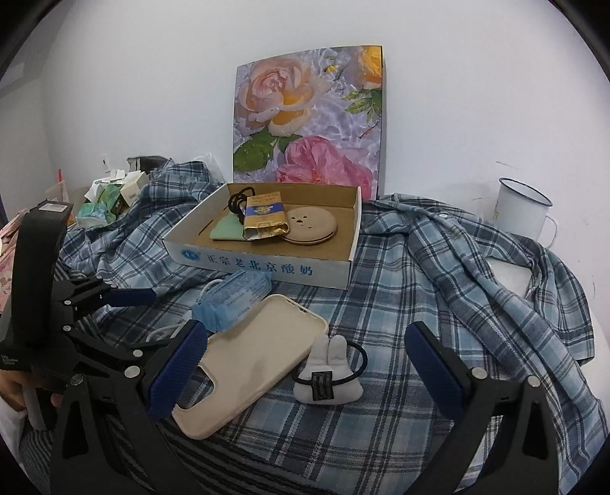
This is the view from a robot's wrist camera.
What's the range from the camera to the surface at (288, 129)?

Close to 38.3 cm.

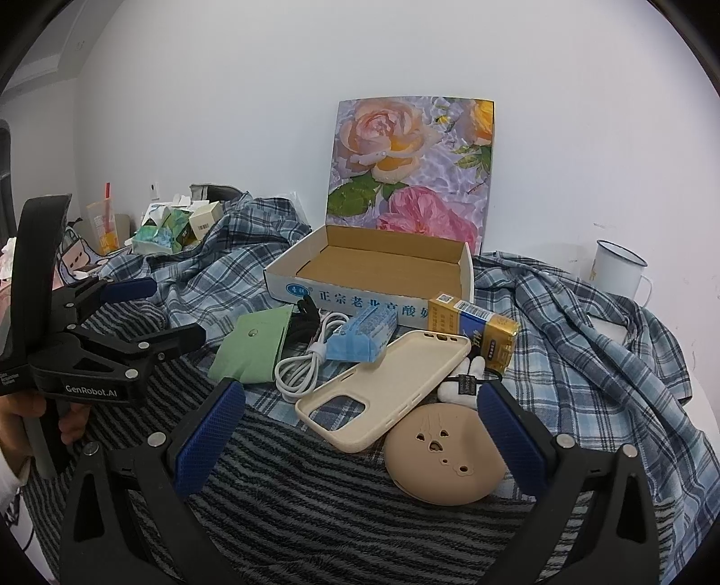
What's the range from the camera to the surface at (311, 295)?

Close to 31.4 cm.

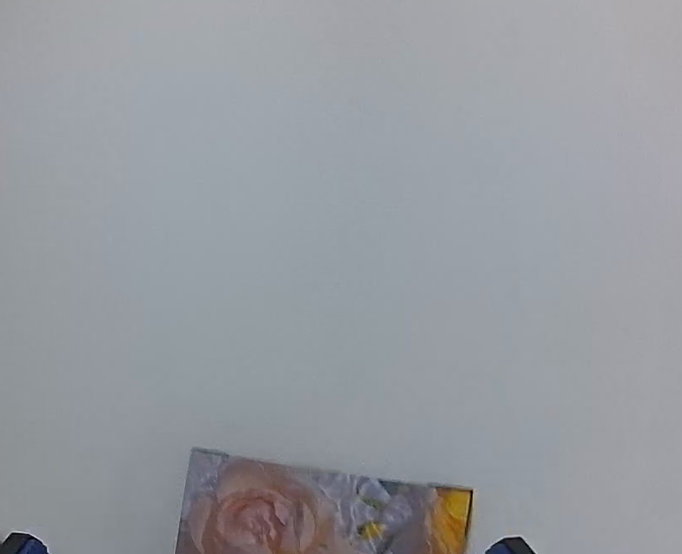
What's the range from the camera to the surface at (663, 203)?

Close to 44.0 cm.

